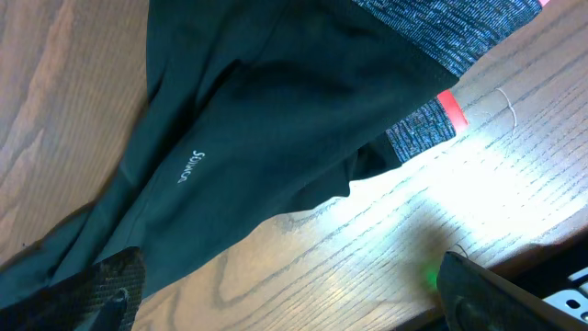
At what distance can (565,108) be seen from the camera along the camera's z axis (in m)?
0.186

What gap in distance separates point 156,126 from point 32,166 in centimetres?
14.5

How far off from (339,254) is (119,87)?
0.742ft

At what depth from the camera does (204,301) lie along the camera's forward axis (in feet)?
1.067

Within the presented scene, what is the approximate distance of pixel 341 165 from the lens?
0.698 feet

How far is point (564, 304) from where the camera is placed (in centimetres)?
22.4

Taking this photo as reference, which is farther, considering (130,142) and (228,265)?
(228,265)

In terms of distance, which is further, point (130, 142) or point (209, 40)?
point (130, 142)

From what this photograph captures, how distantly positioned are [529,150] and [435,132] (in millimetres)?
78

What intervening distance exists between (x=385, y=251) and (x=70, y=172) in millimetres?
292

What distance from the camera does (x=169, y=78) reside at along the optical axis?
21.5cm

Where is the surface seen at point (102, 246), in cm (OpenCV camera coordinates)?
(-18.7, 8.2, 29.3)

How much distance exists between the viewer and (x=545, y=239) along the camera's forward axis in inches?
9.07

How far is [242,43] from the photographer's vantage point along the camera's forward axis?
19.7 centimetres

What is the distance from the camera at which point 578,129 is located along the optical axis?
0.191 meters

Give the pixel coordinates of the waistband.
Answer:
[459, 37]

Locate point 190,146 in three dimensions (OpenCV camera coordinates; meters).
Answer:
(-0.074, -0.013, 0.218)

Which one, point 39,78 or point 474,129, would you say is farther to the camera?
point 39,78
